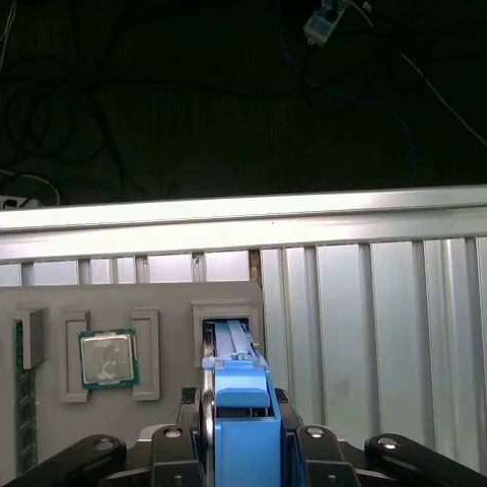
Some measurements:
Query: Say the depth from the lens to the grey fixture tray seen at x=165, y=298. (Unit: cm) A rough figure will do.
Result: 27
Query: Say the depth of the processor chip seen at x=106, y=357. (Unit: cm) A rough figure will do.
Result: 26
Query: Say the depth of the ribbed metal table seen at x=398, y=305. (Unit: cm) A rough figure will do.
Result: 29
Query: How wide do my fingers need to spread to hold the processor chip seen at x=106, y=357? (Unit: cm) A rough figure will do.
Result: 4
